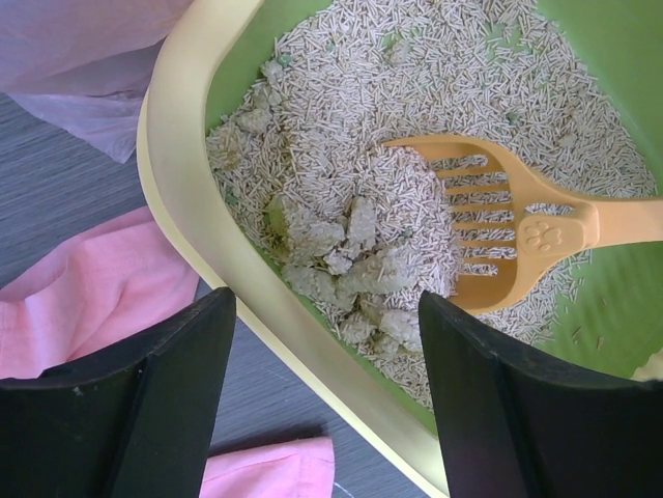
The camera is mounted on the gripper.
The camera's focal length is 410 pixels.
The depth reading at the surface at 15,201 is 250 mm.
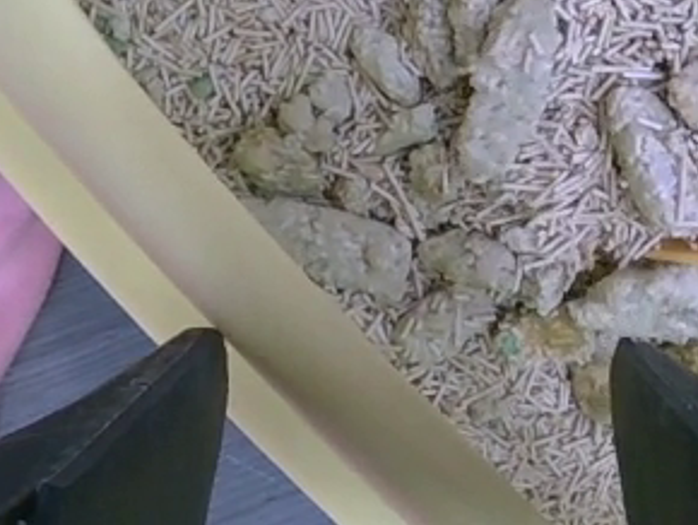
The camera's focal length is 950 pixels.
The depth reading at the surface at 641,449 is 127 mm.
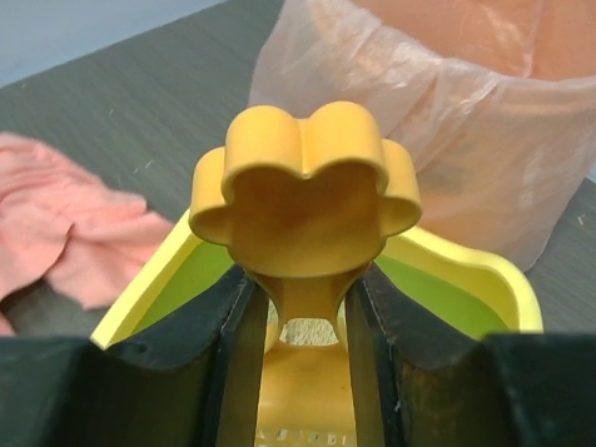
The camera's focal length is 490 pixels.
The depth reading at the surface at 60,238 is 439 mm.
